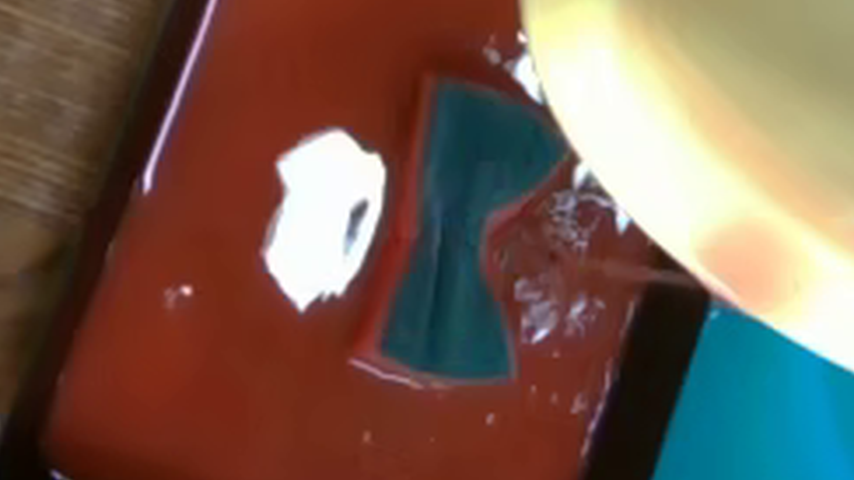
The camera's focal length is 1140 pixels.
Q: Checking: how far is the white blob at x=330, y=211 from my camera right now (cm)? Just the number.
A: 36.4
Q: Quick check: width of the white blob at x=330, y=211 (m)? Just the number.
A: 0.033
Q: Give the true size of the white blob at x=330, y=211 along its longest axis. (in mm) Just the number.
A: 57
